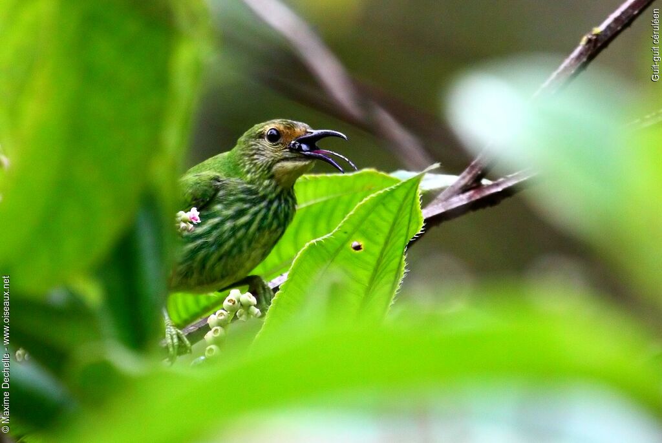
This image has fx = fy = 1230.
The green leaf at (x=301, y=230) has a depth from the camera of 301mm.
